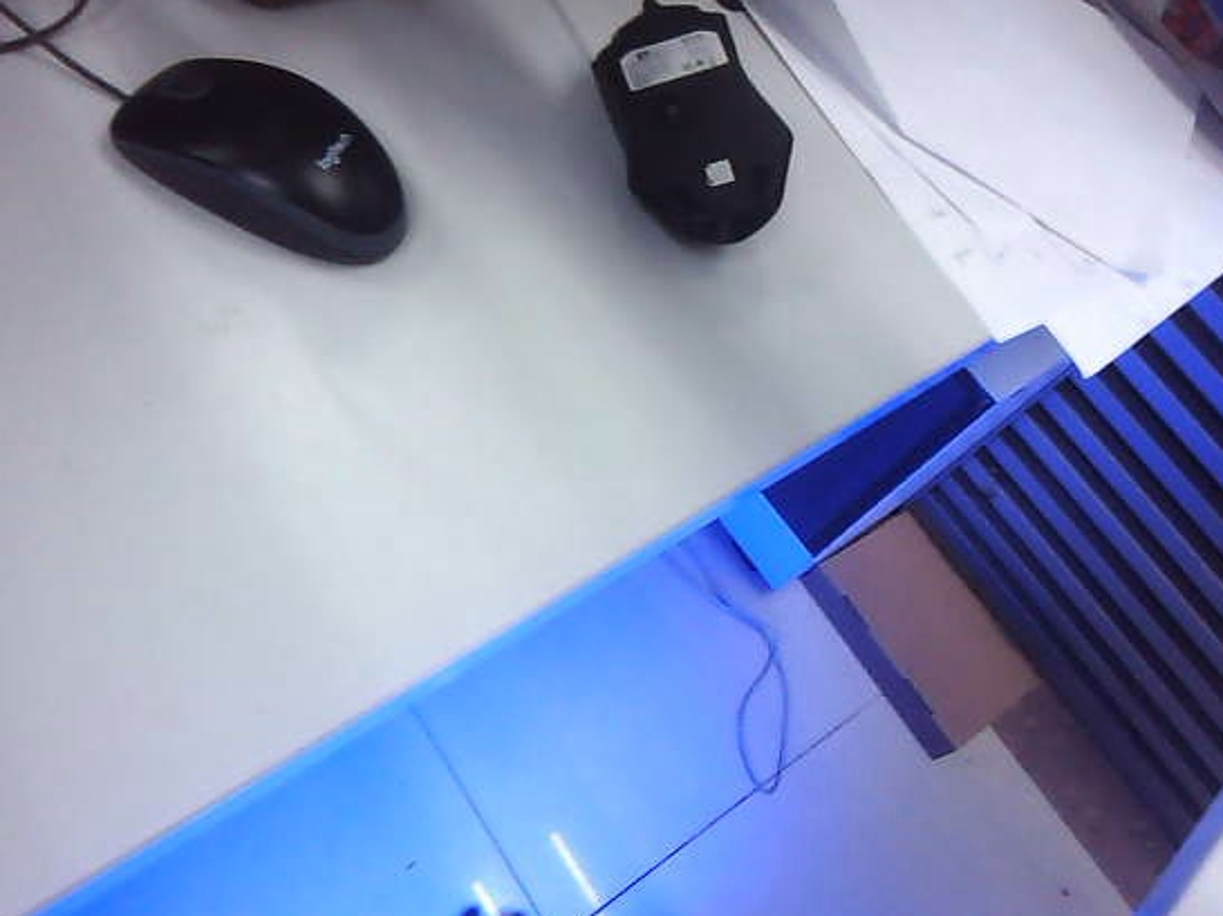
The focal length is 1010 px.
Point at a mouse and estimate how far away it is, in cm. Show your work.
Location: (691, 133)
Edge pixels: (622, 150), (749, 78)
Size in pixels = √((749 − 622)² + (150 − 78)²) = 146 px
Actual size ≈ 6.2 cm
Distance = focal length × actual size / size in pixels = 1010 × 6.2 / 146 = 42.9 cm
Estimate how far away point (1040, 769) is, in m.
1.289
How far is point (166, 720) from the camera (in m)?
0.303
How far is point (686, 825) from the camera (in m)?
1.127
